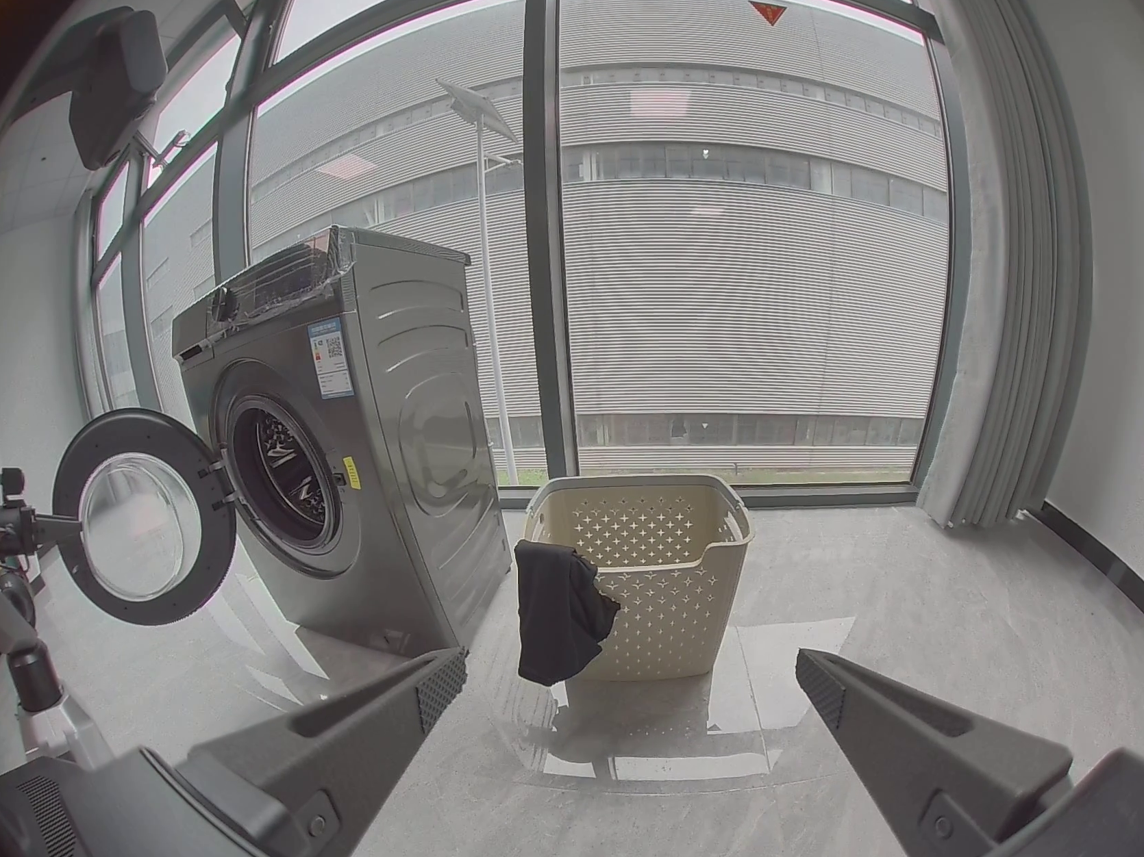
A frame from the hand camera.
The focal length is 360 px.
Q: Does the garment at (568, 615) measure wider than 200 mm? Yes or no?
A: no
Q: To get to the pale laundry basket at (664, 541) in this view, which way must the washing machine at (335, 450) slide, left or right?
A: right
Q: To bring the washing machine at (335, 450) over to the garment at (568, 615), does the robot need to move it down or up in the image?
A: down
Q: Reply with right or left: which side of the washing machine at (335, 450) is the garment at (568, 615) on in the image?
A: right
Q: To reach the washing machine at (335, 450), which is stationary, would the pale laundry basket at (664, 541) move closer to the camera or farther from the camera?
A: closer
